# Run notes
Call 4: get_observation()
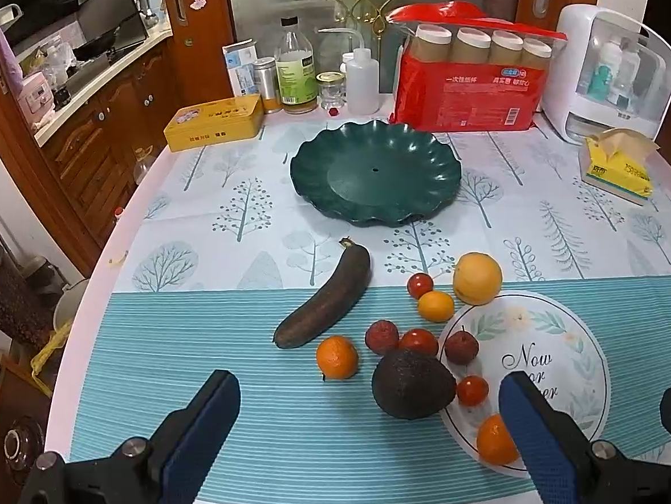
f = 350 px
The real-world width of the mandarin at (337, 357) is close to 0.037 m.
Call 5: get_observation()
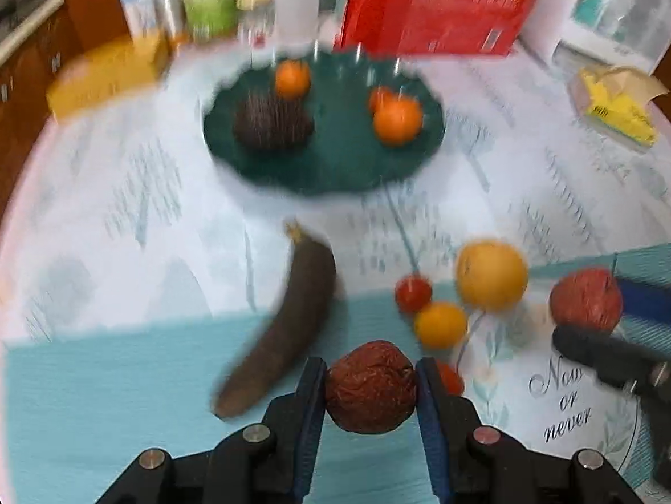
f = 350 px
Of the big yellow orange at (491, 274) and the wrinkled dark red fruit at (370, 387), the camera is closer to the wrinkled dark red fruit.
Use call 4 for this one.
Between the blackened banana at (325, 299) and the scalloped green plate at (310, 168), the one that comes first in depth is the blackened banana.
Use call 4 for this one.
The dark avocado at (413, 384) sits 0.260 m from the camera.
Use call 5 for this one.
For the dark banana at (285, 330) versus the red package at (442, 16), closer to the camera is the dark banana.
